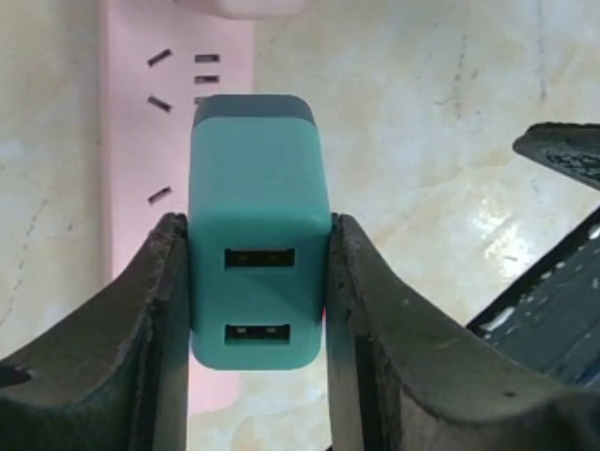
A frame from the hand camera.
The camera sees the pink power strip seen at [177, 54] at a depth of 8.5 in.
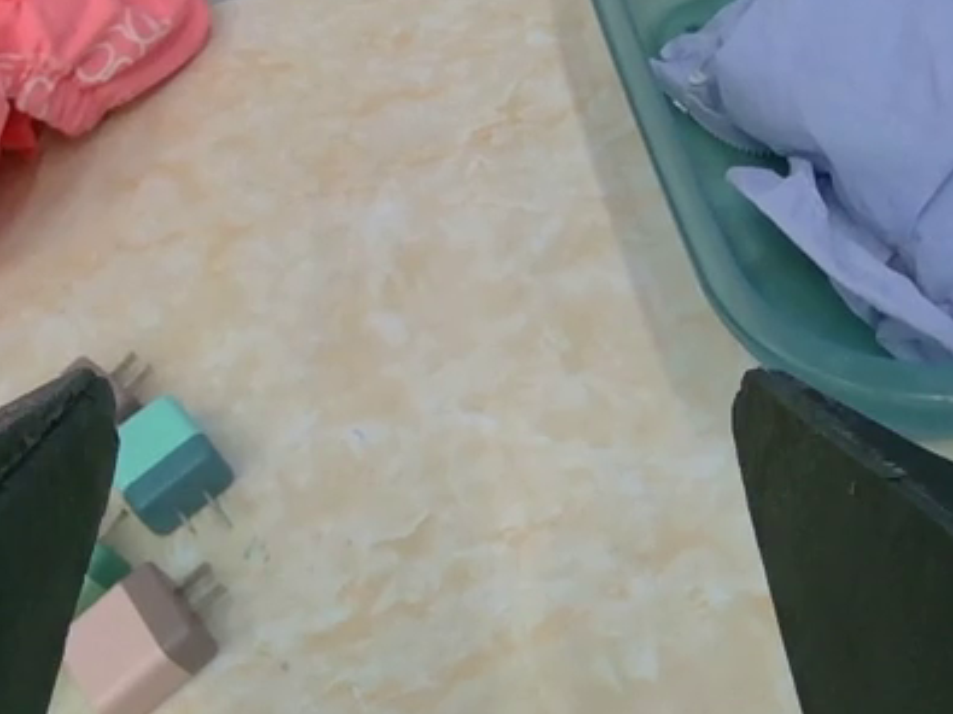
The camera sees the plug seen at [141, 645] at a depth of 15.1 in.
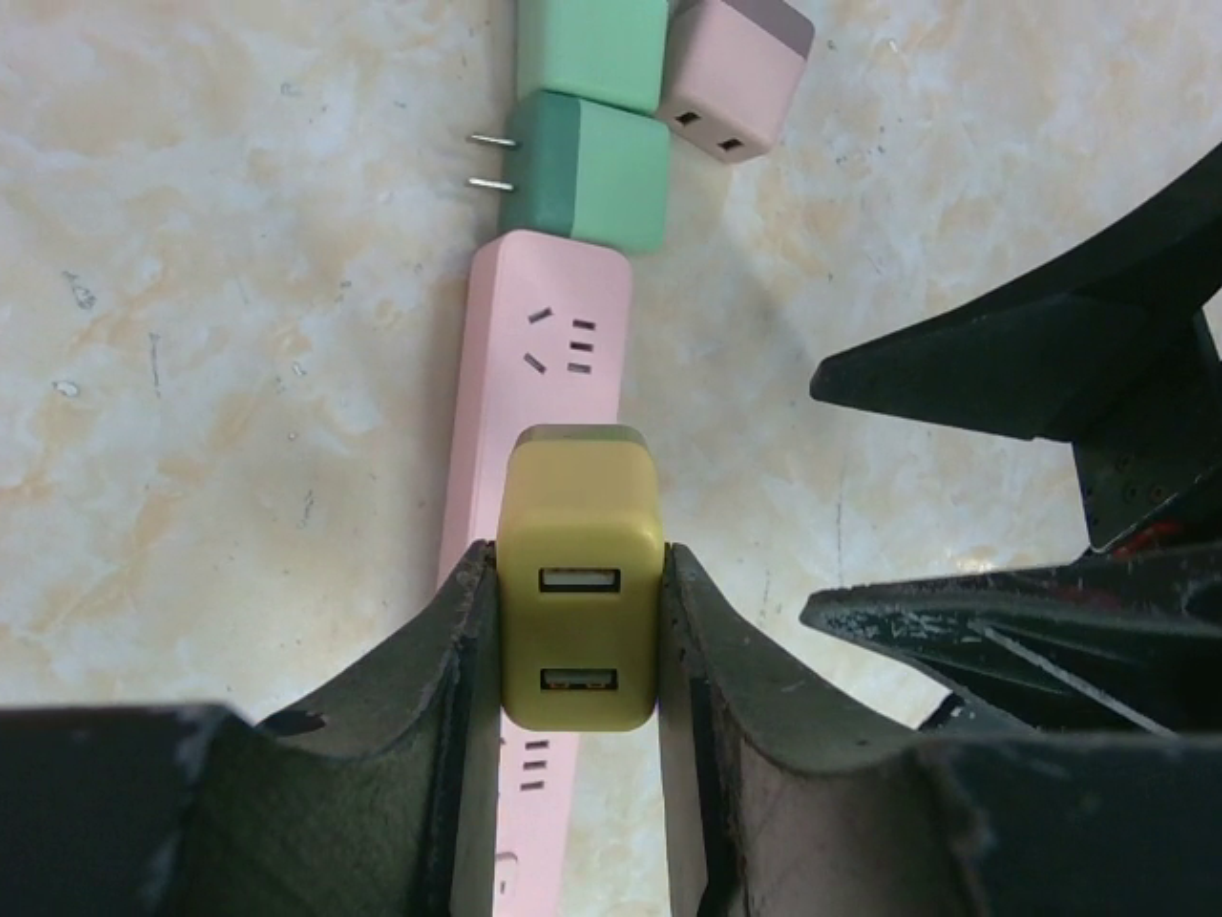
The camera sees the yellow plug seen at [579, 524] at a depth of 4.8 in.
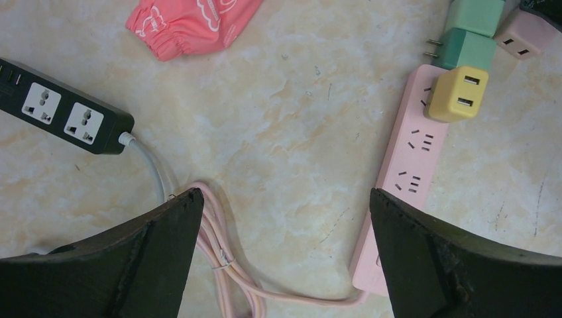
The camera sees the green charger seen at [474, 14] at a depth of 10.6 in.
